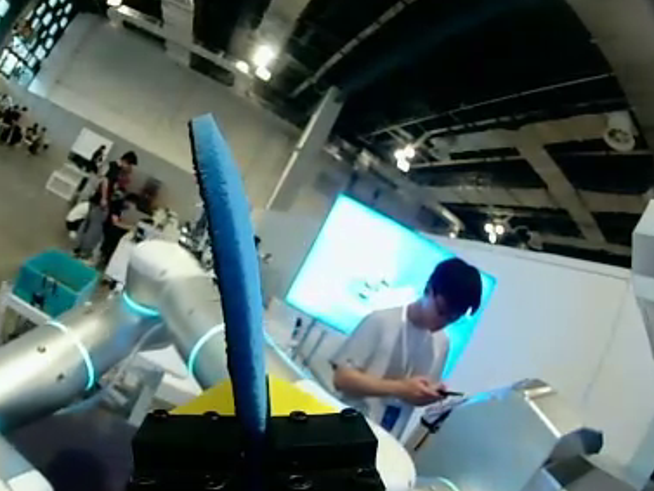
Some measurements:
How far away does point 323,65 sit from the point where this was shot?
606.5 cm.

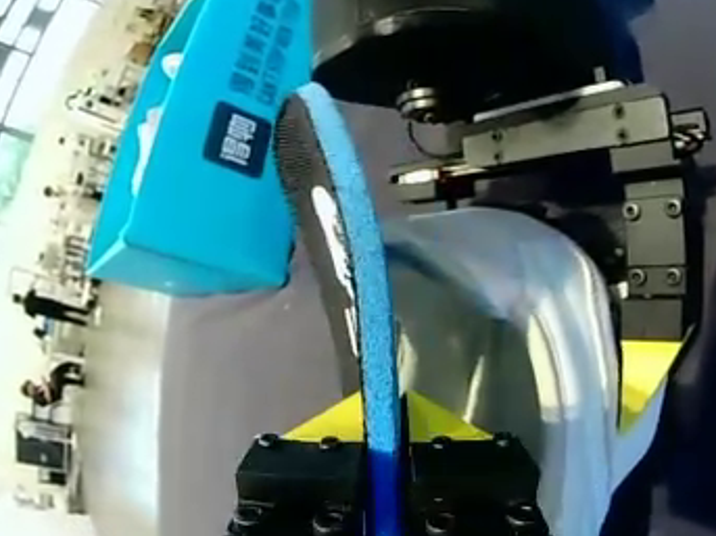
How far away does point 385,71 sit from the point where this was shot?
10.6 cm.

